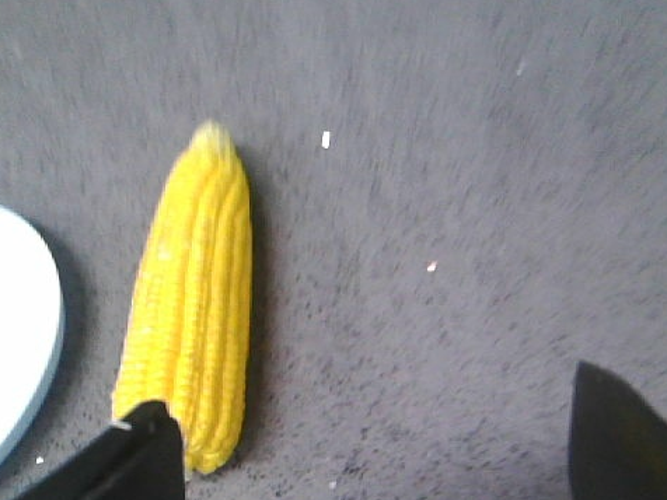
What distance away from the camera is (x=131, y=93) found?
0.436 meters

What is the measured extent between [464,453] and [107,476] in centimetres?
21.2

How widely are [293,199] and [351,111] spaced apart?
6.7cm

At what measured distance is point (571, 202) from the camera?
33.4 centimetres

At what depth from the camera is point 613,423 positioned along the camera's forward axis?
0.318ft

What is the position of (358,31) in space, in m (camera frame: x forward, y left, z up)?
(0.433, -0.015, 0.136)

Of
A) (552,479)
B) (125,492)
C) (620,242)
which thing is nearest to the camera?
(125,492)

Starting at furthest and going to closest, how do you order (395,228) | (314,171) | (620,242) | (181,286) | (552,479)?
(314,171)
(395,228)
(620,242)
(181,286)
(552,479)

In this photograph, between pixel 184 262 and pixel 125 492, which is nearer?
pixel 125 492

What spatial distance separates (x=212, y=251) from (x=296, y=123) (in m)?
0.122

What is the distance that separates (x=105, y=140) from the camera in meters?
0.417

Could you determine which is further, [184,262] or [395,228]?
[395,228]

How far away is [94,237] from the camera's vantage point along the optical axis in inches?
14.85

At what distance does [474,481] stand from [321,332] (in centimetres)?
9.5

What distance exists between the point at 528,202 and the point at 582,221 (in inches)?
1.08

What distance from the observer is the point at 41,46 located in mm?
480

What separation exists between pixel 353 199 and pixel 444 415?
12.5 centimetres

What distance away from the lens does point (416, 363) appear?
30.3 centimetres

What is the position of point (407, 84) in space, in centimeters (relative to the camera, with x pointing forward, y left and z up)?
(39.9, -4.3, 9.6)

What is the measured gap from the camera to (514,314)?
0.307 metres

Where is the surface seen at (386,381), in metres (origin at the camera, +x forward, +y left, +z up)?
(0.301, -0.023, -0.058)

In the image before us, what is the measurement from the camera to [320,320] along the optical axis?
0.324 metres

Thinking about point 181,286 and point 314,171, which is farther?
point 314,171
